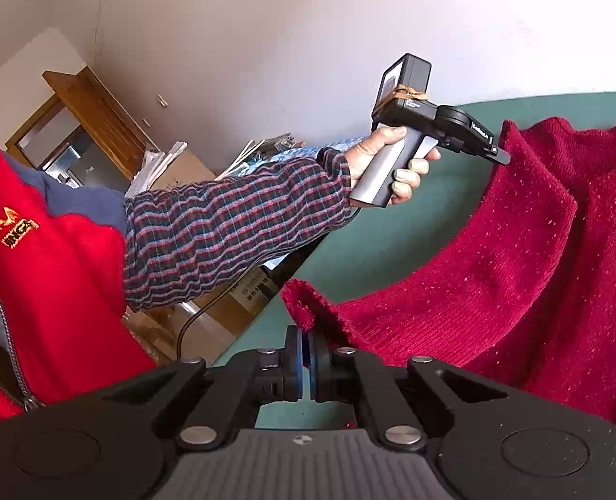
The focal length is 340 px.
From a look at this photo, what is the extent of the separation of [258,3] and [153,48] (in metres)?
0.759

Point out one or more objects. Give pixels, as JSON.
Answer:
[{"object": "sweater", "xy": [558, 249]}]

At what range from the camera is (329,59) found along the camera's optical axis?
814 mm

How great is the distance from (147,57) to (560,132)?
1.617m

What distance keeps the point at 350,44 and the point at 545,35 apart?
1.491ft

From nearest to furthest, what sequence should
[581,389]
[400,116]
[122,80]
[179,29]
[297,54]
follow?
[581,389] < [400,116] < [297,54] < [179,29] < [122,80]

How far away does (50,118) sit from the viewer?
199.1cm

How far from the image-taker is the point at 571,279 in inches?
9.87

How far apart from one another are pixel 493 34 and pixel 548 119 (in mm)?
219

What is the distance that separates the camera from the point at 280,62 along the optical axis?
92.0 cm

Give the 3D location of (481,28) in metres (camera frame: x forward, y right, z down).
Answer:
(0.495, 0.314, -0.403)

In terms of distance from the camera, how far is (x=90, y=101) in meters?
1.826

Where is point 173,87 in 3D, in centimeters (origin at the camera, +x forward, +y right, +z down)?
(142.1, -61.1, -74.1)

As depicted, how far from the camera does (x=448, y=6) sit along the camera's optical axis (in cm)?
50.1

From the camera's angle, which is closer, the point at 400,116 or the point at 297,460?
the point at 297,460

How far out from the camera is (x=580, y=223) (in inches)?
10.90

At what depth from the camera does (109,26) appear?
50.55 inches

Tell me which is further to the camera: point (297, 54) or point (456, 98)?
point (297, 54)
